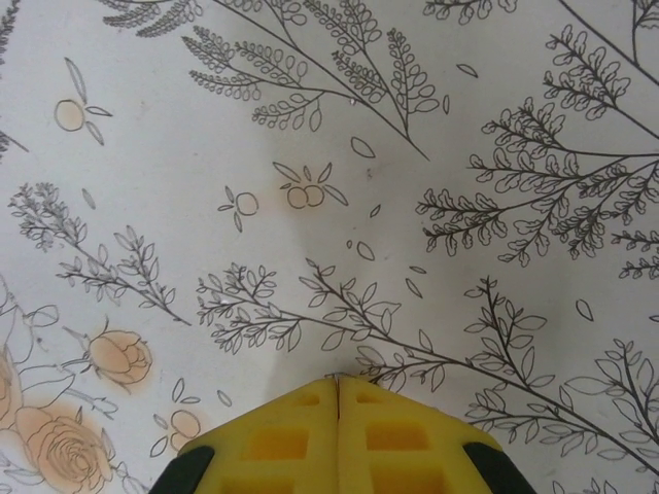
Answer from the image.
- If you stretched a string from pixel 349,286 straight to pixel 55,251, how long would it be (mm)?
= 81
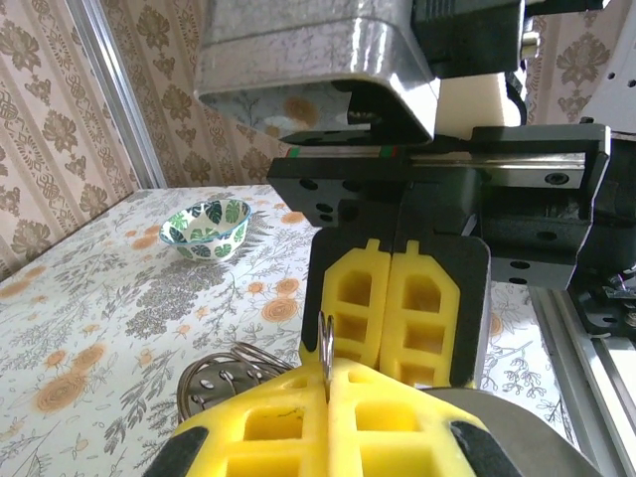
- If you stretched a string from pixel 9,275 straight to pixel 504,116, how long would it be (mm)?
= 720
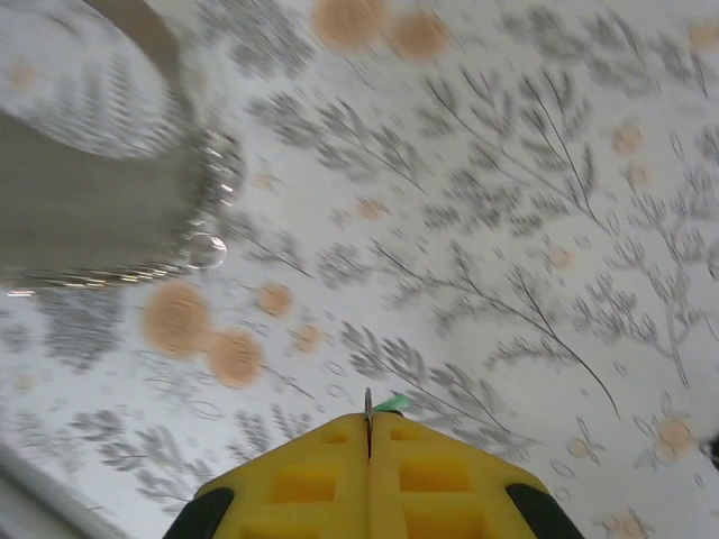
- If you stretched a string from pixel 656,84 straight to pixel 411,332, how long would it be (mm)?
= 171
